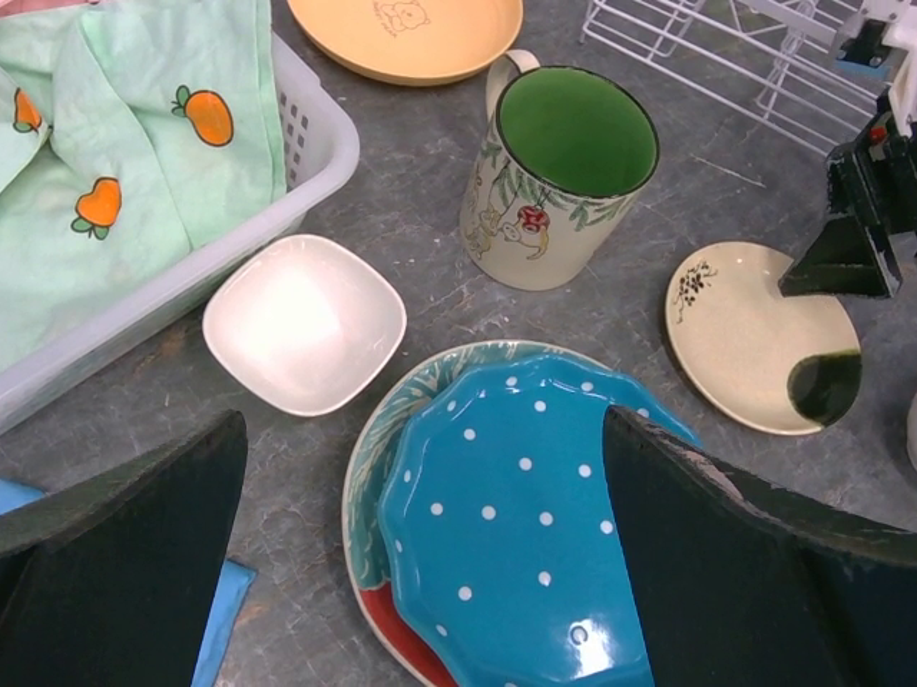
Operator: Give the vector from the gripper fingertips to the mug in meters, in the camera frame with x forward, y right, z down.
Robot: 0.275, 0.098, -0.152
